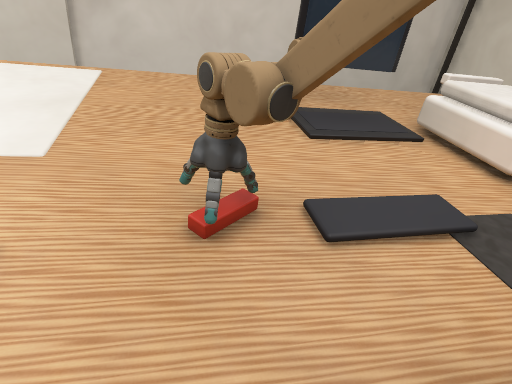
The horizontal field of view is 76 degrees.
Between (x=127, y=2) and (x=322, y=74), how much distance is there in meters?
2.56

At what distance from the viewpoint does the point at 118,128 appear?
100.3 centimetres

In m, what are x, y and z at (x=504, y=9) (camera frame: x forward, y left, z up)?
(2.612, -1.999, 1.468)

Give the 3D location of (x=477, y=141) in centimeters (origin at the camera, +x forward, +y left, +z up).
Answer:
(110.4, -75.3, 17.2)

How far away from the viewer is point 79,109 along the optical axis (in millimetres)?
1098

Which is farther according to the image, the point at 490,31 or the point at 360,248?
the point at 490,31

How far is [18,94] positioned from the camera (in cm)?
113.3

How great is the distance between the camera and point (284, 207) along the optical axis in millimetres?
741

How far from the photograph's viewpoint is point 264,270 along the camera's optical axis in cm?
56.2

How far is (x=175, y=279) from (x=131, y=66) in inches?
99.62

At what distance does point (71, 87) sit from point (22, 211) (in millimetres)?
845

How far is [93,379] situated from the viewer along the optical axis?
1.237 ft

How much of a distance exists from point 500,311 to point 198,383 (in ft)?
1.67

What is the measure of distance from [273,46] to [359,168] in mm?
2153

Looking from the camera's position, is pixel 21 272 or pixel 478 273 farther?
pixel 478 273

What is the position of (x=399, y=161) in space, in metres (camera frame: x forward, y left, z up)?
(1.063, -0.470, 0.100)

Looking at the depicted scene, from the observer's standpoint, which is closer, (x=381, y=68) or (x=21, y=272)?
(x=21, y=272)

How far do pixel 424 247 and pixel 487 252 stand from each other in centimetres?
13.7

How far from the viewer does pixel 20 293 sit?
1.517ft

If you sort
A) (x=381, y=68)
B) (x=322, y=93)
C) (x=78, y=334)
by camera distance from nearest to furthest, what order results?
(x=78, y=334) < (x=381, y=68) < (x=322, y=93)

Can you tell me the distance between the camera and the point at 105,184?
2.390 ft

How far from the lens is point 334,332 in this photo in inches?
18.62

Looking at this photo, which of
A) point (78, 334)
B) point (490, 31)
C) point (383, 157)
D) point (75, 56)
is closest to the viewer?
point (78, 334)
